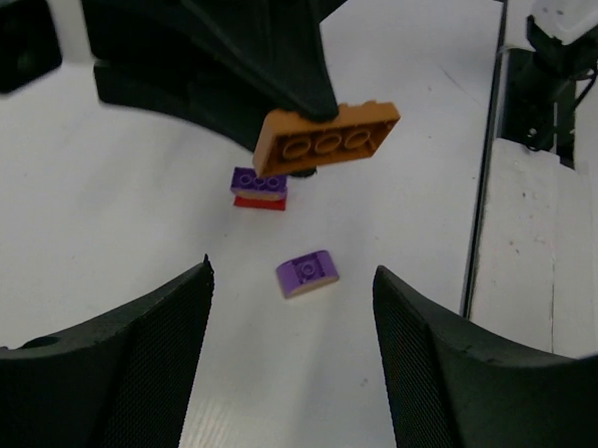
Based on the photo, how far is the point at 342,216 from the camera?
482 mm

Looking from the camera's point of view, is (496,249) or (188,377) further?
(496,249)

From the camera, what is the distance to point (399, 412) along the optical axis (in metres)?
0.11

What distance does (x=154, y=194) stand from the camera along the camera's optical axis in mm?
486

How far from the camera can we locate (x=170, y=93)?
0.20 meters

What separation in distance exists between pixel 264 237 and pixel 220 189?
86mm

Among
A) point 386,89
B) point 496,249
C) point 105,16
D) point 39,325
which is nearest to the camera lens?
point 105,16

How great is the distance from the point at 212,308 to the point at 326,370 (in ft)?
0.45

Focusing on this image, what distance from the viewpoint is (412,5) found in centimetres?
68.5

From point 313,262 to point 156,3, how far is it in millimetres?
309

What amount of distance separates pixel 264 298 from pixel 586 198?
452mm

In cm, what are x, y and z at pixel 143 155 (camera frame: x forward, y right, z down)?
(51.2, -20.2, -8.8)

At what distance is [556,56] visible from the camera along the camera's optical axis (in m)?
0.48

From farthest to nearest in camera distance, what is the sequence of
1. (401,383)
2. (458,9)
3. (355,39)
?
(458,9), (355,39), (401,383)

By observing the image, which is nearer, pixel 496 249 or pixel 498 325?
pixel 498 325

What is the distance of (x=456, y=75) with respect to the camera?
0.61 meters

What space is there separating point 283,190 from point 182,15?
293 millimetres

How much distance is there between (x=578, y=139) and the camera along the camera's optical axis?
1.872 feet

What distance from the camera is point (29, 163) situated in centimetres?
49.9

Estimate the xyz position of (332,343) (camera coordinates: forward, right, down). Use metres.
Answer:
(0.412, 0.035, 0.126)

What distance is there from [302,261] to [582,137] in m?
0.47

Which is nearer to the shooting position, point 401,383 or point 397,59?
point 401,383

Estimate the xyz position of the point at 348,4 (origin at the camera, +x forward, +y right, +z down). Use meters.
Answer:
(0.679, 0.086, -0.382)
